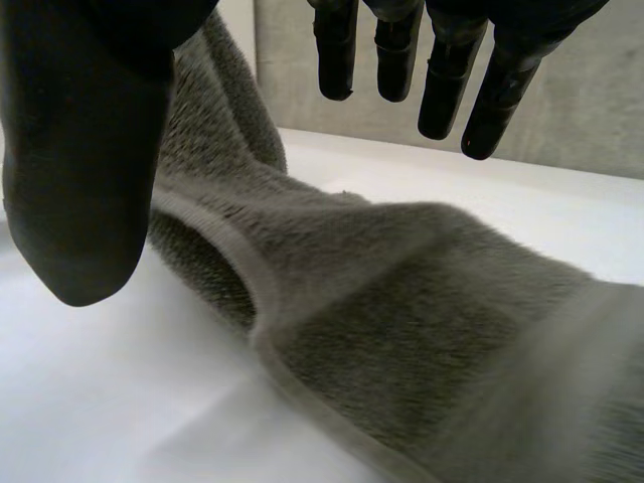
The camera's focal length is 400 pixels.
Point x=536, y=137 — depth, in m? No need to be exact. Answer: 0.59 m
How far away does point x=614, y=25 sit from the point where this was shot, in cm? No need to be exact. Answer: 50 cm
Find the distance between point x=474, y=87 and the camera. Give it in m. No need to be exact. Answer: 0.62 m
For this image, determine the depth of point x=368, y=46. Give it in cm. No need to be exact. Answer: 71 cm
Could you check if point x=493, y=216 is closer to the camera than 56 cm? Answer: yes
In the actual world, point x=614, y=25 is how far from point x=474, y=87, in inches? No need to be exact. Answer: 7 in
